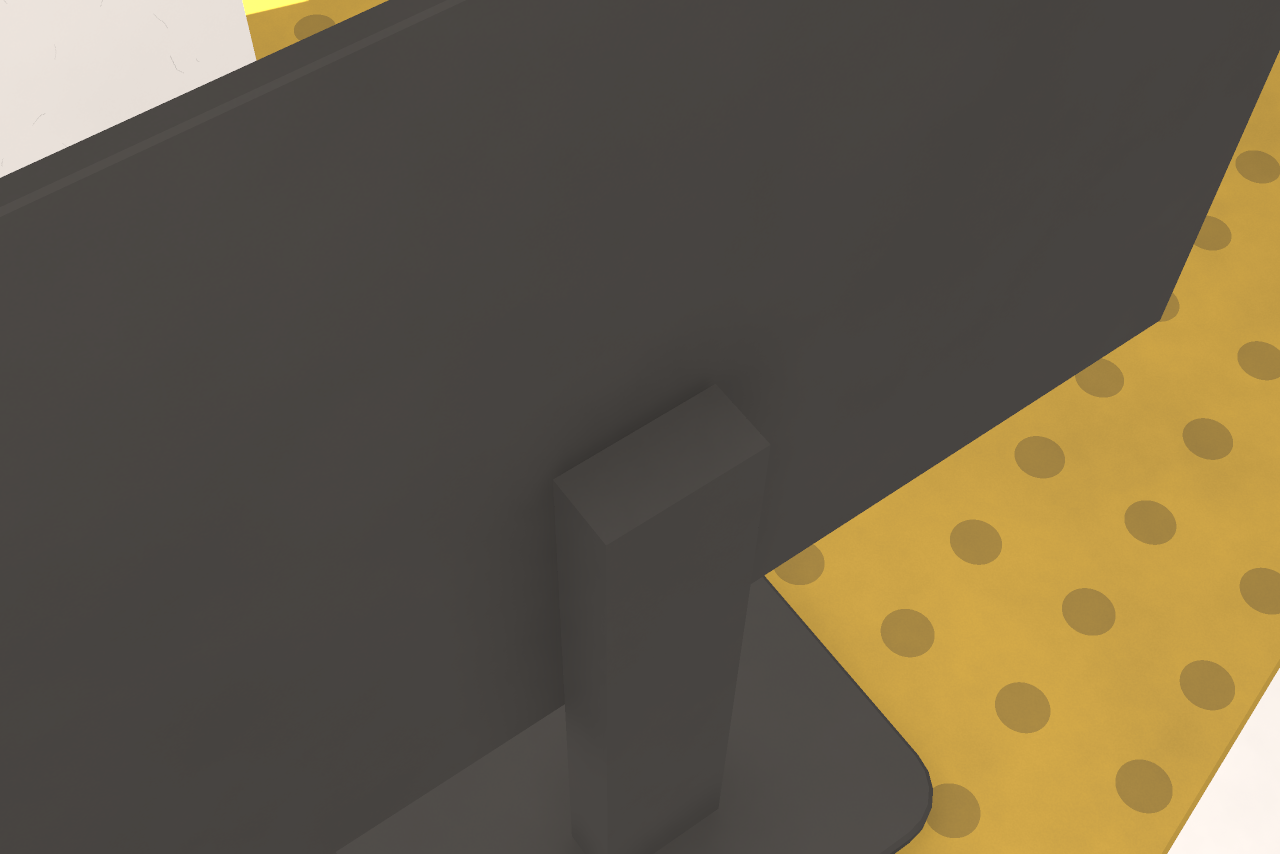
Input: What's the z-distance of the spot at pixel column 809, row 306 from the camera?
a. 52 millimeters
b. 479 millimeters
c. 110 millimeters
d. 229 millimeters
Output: b
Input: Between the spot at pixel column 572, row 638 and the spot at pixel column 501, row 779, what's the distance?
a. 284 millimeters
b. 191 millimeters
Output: b
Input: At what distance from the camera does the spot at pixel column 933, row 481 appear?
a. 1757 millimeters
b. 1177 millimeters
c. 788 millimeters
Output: c
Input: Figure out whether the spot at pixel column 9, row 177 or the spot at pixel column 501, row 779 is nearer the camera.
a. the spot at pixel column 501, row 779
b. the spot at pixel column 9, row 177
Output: b
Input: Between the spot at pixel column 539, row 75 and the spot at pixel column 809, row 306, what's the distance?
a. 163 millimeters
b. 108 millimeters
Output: a
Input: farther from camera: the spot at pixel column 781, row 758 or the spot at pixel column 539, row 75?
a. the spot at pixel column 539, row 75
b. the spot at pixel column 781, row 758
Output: b
